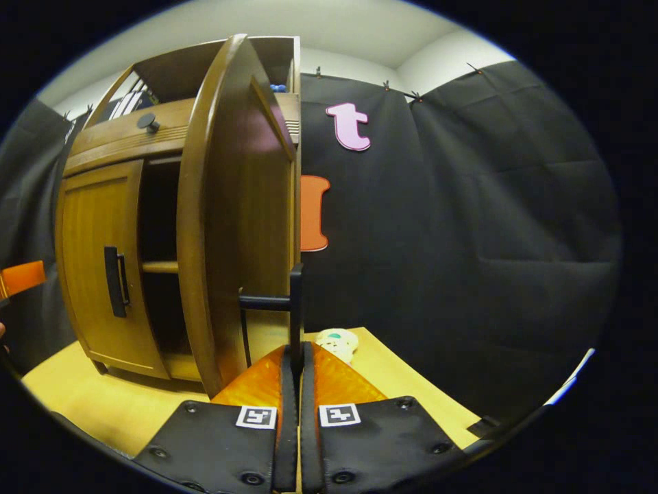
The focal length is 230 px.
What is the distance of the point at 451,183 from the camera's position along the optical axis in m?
0.883

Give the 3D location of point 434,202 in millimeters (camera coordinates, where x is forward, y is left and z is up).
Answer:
(948, -509, 236)

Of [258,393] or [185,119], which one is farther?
[185,119]

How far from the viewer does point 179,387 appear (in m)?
0.375

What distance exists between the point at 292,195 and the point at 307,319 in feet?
2.254

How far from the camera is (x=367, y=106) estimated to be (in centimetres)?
91.4

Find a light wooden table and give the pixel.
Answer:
(86, 397)

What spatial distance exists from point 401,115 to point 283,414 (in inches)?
52.96

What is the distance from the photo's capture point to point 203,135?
9.1 cm

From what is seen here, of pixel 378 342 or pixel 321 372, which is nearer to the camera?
pixel 321 372

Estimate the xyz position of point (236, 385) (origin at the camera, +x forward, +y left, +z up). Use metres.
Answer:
(0.078, 0.041, -0.076)

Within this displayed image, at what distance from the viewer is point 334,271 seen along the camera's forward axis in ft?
2.927

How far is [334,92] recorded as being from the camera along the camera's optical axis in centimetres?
85.9

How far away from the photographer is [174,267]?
32.3cm

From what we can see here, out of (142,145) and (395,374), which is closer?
(142,145)

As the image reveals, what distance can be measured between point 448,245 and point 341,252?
1.625 feet

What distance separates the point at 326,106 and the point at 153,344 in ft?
3.873

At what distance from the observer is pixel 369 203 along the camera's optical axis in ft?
2.997
